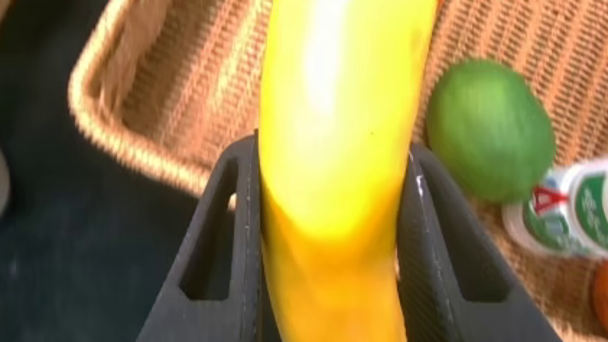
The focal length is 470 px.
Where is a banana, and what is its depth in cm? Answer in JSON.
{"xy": [344, 98], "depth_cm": 8.9}
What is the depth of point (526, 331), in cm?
7.4
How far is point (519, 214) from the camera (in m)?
0.269
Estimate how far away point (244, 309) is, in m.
0.079
